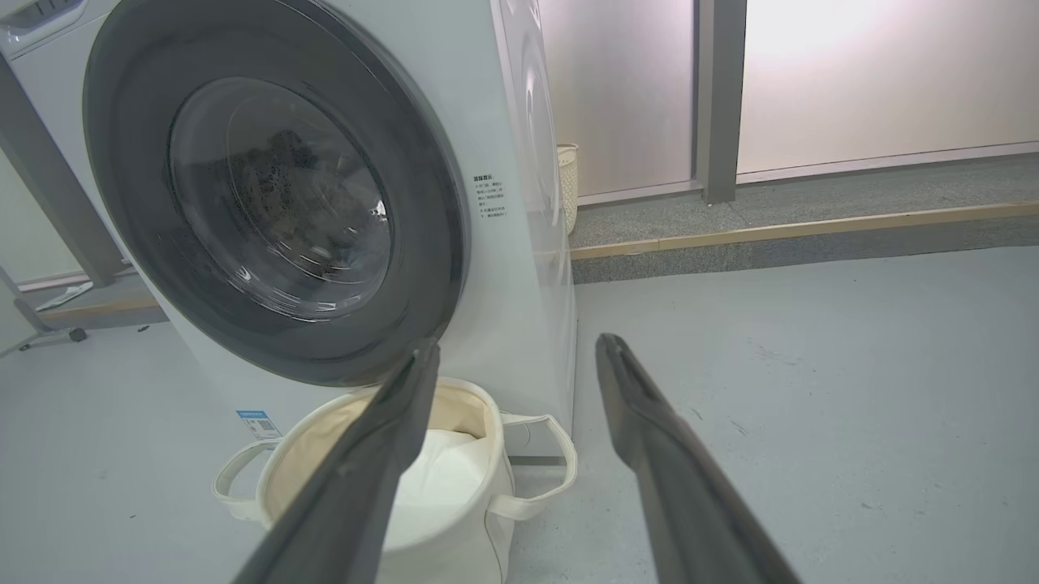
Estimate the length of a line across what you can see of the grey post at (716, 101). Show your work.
Actual size ≈ 11.6 cm
Endpoints: (696, 101), (741, 101)
Size in pixels = 741 - 696 = 45 px
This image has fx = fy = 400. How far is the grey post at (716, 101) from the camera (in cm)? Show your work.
Distance from the camera = focal length * actual size / size in pixels = 400 * 11.6 / 45 = 103.1 cm
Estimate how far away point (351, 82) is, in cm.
37.7
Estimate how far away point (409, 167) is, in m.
0.413
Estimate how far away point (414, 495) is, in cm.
50.9
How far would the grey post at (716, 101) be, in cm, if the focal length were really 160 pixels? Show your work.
Distance from the camera = focal length * actual size / size in pixels = 160 * 11.6 / 45 = 41.2 cm
